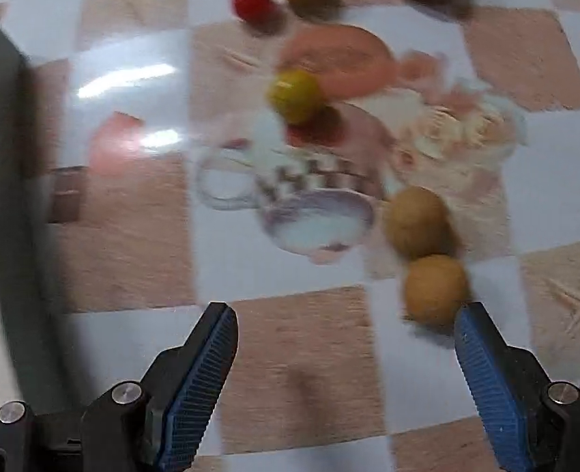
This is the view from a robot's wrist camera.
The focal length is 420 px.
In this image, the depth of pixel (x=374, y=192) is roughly 0.16 metres.
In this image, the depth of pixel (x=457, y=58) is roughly 0.17 metres.
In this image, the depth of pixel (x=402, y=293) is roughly 0.15 metres.
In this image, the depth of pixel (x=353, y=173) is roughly 0.17 metres.
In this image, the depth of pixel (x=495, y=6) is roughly 0.17 metres.
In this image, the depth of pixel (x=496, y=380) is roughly 0.08 metres.
